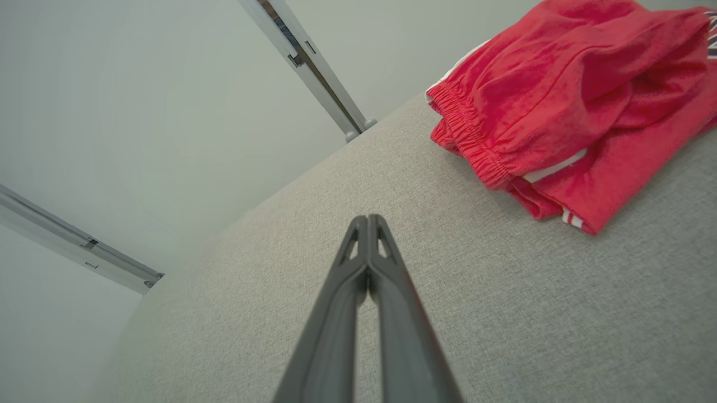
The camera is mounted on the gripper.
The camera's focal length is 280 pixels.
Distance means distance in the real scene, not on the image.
The segment joining point <619, 101> and point <94, 84> has a length of 104.8 cm.
The depth of point <94, 84> is 70.4 cm.
The actual distance between point <496, 108> and point <514, 37> is close to 6.6 cm.
Measured from the camera, point <262, 226> is 45.0 cm away.
The camera sees point <496, 108> at a depth of 19.5 cm.
A straight line from point <262, 226> to point <389, 157> would be 23.8 cm long.
